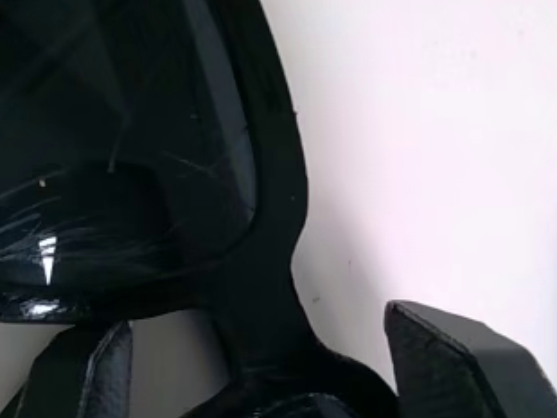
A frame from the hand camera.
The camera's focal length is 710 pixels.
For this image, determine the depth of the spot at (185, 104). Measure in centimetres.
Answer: 9.7 centimetres
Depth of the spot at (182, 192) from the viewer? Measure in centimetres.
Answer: 9.6 centimetres
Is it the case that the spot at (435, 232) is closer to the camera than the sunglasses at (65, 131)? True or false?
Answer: false
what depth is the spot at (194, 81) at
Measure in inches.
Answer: 3.9 inches
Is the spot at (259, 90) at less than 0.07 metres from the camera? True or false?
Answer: false
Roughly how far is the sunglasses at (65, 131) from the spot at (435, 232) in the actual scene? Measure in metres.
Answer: 0.082 metres
